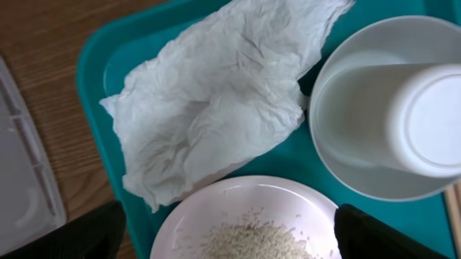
If the gripper pushed the white cup sideways away from itself, which way would the white cup slide, left or right, from the camera's view? Answer in JSON.
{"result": "right"}

If a curtain were drawn across the photo starting from the left edge, would the white cup be hidden before the centre is? Answer in JSON.
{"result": "no"}

